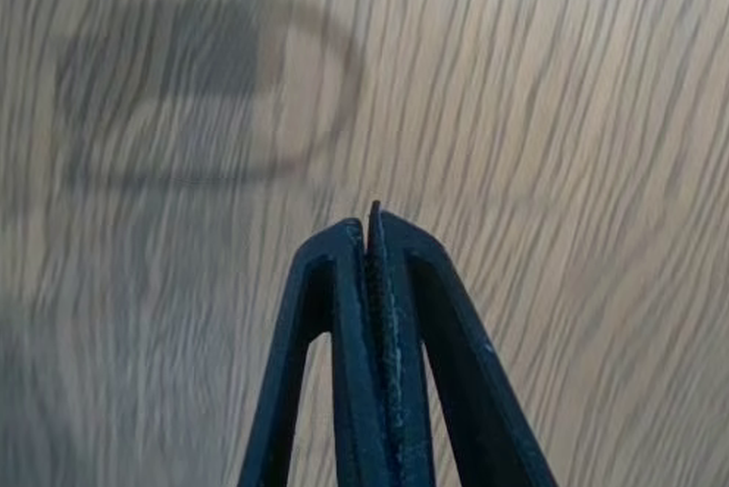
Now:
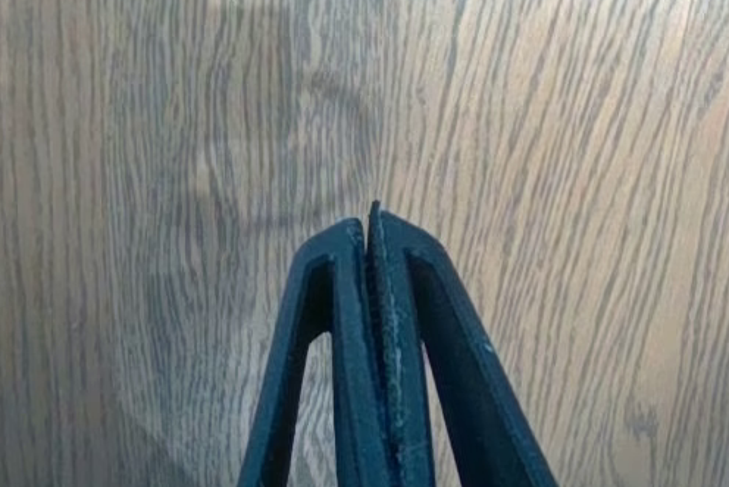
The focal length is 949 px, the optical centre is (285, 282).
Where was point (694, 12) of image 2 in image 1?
[575, 253]
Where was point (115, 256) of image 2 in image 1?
out of view
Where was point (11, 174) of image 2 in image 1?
out of view
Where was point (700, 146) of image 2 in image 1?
[576, 379]
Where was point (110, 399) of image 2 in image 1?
out of view
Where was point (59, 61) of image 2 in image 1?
out of view
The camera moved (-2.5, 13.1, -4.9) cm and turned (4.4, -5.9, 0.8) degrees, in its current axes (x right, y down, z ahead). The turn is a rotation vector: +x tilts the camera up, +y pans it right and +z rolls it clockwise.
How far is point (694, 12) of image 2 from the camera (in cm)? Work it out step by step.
Match in image 1: (575, 253)
Lens distortion: small
Corrected for the turn = (575, 253) rotated by (-4.4, 5.9, -0.8) degrees = (686, 321)
Disparity in y = 321 - 12 = 309 px
Pixels from centre = 321 - 282 = 39 px
Depth = (focal length * move down - pixels from centre * move ahead) / disparity = (949 * 13.1 - 39 * (-4.9)) / 309 = (12431.9 - (-191.1)) / 309 = 12623 / 309 = 40.9 cm
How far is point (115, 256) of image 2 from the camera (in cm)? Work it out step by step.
Match in image 1: out of view, so can't triangulate
Depth by eye: about 46.3 cm
